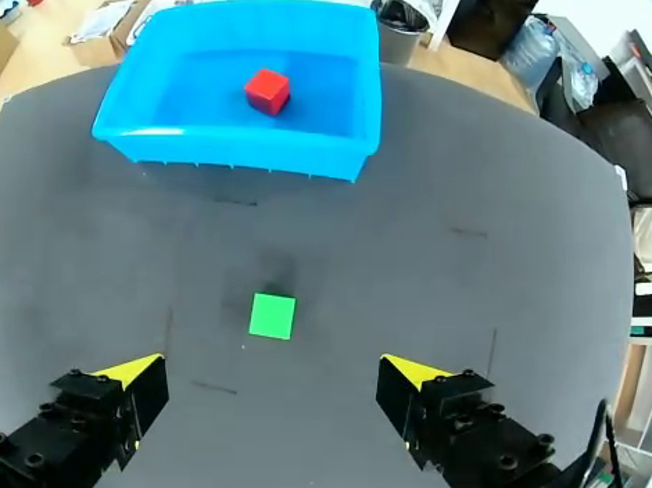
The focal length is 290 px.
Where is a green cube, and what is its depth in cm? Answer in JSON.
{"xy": [269, 316], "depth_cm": 20.2}
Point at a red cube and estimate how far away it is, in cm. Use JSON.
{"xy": [267, 90], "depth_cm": 22.1}
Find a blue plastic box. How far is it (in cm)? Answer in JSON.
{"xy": [239, 154], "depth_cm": 21.9}
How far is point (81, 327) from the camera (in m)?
0.238
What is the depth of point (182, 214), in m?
0.245
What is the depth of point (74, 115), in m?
0.274
